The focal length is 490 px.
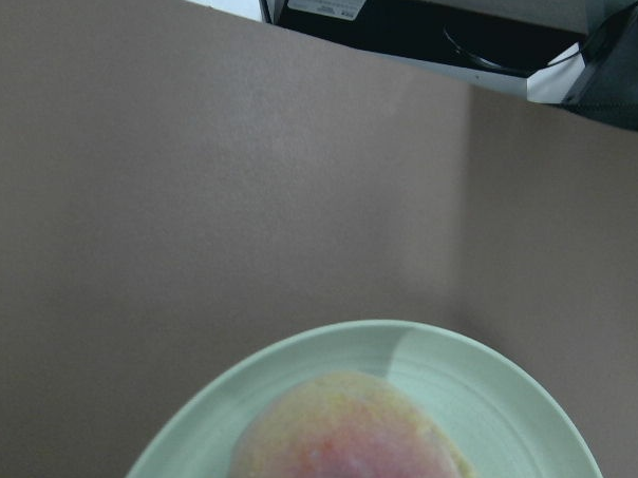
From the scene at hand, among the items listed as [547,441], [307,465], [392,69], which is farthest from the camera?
[392,69]

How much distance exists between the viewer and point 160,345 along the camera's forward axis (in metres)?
0.198

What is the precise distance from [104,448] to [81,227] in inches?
3.44

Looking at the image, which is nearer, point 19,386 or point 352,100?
point 19,386

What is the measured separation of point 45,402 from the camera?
0.185 m

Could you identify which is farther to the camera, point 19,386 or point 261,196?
point 261,196

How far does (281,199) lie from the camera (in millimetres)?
223

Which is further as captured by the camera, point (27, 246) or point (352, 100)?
point (352, 100)

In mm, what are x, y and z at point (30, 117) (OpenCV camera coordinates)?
(-120, -51, 201)

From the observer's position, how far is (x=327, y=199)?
22.9cm

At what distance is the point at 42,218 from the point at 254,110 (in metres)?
0.101

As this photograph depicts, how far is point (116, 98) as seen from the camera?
211 mm

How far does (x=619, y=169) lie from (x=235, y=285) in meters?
0.226

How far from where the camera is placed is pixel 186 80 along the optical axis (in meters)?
0.221

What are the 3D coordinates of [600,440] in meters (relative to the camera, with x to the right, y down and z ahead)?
(0.142, 0.102, 0.246)

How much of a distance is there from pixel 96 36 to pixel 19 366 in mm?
142

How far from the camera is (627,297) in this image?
26.5 cm

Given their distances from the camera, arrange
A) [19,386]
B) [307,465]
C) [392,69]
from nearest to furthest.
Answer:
1. [307,465]
2. [19,386]
3. [392,69]

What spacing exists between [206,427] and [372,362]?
0.238ft

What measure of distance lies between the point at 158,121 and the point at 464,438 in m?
0.196

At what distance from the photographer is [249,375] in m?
0.190

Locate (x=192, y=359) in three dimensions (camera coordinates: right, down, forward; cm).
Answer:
(-5.2, 4.9, 20.0)

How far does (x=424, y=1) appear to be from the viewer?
26.8 centimetres
